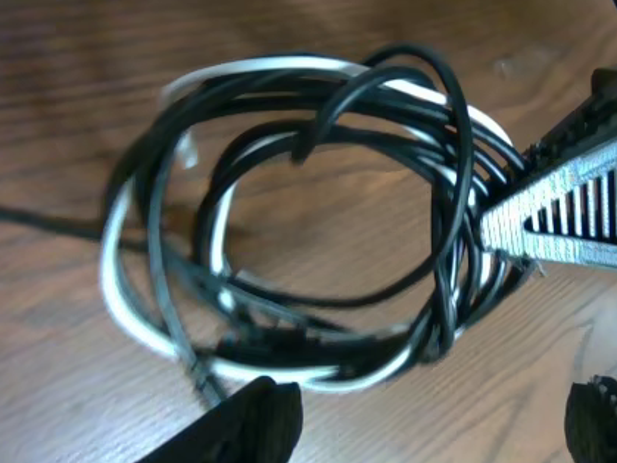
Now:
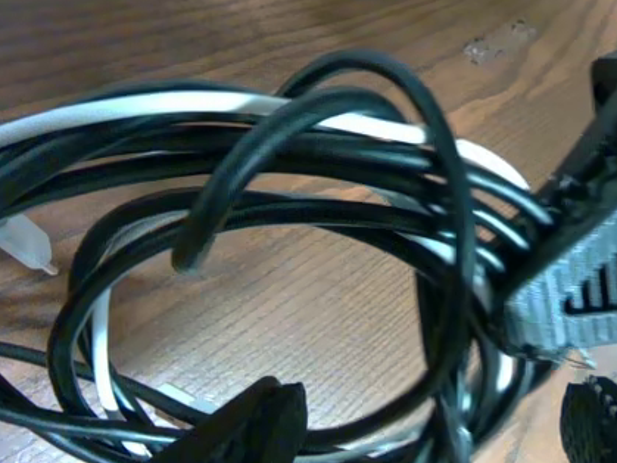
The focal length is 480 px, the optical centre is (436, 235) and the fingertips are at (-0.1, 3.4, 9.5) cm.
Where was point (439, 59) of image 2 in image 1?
[473, 70]
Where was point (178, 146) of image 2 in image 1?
[300, 90]
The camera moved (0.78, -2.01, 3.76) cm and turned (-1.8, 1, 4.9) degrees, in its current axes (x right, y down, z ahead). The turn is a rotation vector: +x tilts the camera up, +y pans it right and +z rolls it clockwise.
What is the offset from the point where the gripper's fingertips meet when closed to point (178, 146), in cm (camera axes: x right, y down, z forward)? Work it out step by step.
Match in image 1: (300, 90)
Lens distortion: small
Corrected for the turn = (300, 90) rotated by (1.8, -1, -4.9) degrees = (277, 85)
Disparity in x = 277 - 178 = 99 px
Pixels from centre = 277 - 436 = -159 px
Depth = (focal length * move right - pixels from centre * move ahead) / disparity = (480 * 0.78 - (-159) * 3.76) / 99 = (374.4 - (-597.84)) / 99 = 972.24 / 99 = 9.8 cm
Right of the camera = (x - centre x) * depth / focal length = (178 - 436) * 9.8 / 480 = -5.3 cm
Down from the camera = (y - centre y) * depth / focal length = (146 - 235) * 9.8 / 480 = -1.8 cm
From the fingertips = (right, down, depth) - fingertips = (-5.3, -1.8, 9.8) - (-0.1, 3.4, 9.5) = (-5.2, -5.2, 0.3) cm
Between the fingers? no
